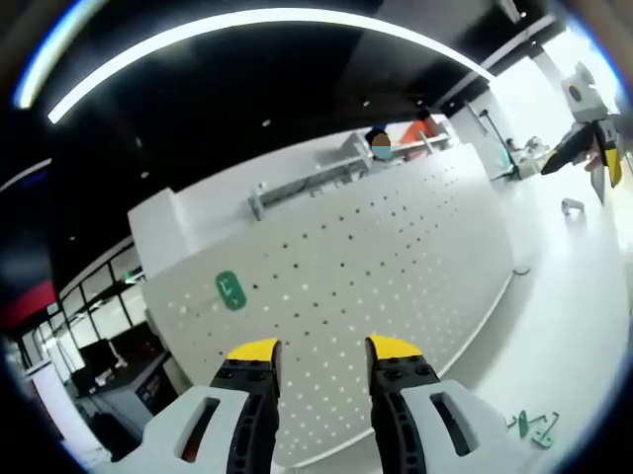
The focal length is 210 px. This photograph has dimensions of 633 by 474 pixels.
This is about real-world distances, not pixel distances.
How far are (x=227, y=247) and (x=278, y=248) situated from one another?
0.189 ft

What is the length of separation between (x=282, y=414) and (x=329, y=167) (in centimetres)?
253.9

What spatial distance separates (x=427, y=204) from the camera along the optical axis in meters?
0.307

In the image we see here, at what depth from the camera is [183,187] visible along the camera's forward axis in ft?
7.751

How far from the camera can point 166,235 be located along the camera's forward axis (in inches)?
81.54

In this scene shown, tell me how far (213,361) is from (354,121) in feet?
11.888

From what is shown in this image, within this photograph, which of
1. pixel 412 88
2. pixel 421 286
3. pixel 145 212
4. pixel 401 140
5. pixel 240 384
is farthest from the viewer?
pixel 401 140

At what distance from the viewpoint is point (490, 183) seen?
397 mm

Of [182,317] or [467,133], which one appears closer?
[182,317]

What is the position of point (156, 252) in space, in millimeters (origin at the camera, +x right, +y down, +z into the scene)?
(-1978, 138, 1997)

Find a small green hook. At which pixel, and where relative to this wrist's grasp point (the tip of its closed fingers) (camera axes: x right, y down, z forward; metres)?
(230,290), offset (-0.095, 0.004, 0.088)

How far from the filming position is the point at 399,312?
0.874 feet

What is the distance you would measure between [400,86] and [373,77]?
708mm

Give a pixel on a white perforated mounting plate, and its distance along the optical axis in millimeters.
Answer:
(396, 267), 274 millimeters

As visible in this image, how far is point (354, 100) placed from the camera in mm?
2499

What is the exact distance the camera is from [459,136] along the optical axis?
3.945 metres

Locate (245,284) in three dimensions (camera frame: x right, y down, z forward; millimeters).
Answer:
(-81, 48, 218)

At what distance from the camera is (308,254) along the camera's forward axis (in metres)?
0.243

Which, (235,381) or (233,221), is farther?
(233,221)
